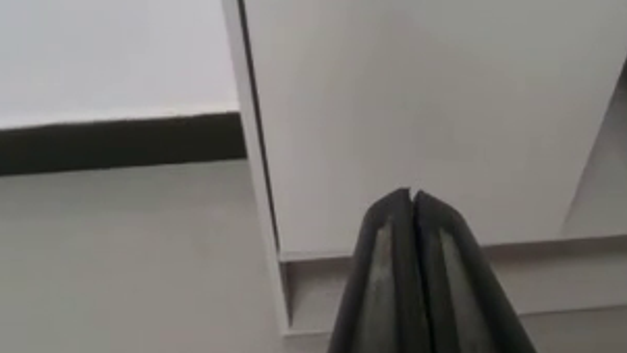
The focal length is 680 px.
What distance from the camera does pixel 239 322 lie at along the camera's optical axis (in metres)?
0.74

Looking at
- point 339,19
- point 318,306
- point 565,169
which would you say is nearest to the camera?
point 339,19

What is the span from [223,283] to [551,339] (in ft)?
1.22

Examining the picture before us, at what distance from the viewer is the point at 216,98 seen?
0.82 meters

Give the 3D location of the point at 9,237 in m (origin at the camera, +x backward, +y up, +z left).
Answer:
(-0.817, -0.074, 0.359)

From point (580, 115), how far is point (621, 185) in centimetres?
19.1

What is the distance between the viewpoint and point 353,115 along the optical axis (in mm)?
499

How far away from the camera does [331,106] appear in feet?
1.62

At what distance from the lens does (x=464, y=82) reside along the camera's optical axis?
484 millimetres

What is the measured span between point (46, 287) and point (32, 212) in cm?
11.2

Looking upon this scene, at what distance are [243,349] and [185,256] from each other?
5.57 inches

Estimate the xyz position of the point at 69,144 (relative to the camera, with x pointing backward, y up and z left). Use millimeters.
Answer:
(-846, 37, 295)

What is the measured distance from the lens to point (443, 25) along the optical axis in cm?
45.1

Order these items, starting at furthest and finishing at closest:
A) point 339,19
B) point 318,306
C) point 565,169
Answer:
1. point 318,306
2. point 565,169
3. point 339,19

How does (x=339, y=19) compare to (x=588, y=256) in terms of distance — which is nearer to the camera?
(x=339, y=19)

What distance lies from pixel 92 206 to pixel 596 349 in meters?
0.61

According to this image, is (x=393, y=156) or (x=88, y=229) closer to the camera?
(x=393, y=156)

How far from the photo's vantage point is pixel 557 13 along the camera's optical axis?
0.45 m

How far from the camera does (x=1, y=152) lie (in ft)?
2.78

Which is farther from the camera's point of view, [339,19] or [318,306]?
[318,306]

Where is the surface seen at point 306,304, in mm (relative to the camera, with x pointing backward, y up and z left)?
(-722, -138, 8)

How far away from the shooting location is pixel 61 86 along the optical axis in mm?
802

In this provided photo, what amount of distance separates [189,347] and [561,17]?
49.5 cm
